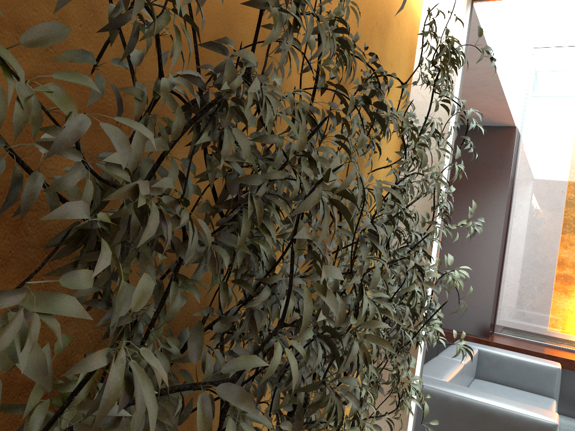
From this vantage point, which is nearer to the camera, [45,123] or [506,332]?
[45,123]

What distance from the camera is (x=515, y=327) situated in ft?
19.2

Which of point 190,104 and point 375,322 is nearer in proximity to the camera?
point 190,104

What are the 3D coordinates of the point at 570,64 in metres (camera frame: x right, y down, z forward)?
(3.29, -1.76, 5.80)

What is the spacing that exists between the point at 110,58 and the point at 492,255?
5.31 meters

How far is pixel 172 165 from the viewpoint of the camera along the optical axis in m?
0.88

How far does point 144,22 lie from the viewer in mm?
889

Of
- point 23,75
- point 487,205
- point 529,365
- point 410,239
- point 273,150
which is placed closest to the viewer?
point 23,75

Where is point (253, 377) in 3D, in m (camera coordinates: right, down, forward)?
(-0.08, 0.40, 1.24)

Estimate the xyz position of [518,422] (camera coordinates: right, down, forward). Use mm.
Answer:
(1343, 1206, 2902)

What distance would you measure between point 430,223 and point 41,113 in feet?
6.80

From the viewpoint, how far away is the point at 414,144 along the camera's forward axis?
203 cm

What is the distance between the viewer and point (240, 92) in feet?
3.73

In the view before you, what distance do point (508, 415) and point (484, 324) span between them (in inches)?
109

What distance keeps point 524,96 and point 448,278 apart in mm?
4461

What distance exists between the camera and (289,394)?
1.16 meters

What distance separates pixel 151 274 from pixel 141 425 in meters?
0.29

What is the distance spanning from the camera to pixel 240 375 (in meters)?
0.85

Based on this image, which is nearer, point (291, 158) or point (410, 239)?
point (291, 158)

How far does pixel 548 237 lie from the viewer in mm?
5754

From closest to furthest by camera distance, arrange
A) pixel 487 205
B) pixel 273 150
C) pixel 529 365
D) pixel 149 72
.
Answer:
pixel 149 72, pixel 273 150, pixel 529 365, pixel 487 205

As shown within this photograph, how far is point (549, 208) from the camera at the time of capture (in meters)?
5.78

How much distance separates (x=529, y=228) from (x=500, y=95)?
78.8 inches
